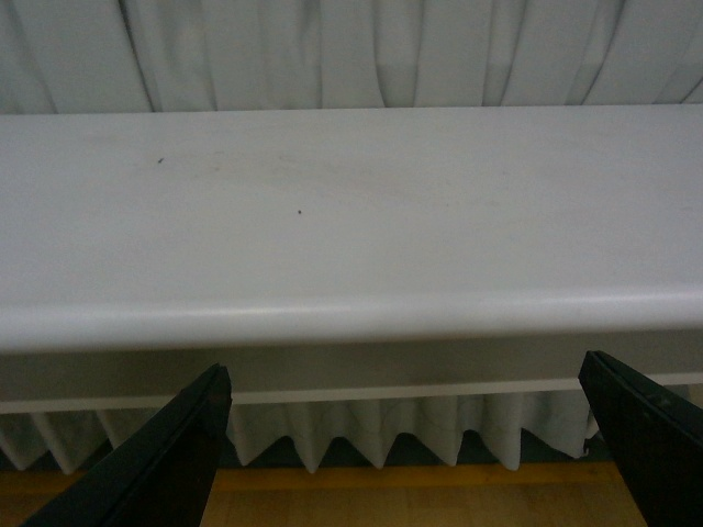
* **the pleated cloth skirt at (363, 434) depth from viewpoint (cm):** 88.1
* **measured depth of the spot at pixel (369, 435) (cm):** 87.8
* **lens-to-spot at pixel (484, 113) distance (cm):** 56.8
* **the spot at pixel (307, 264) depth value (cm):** 30.7
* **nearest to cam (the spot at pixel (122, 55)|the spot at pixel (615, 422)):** spot at pixel (615, 422)
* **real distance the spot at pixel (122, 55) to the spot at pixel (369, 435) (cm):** 75.9
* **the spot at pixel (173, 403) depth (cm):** 8.4
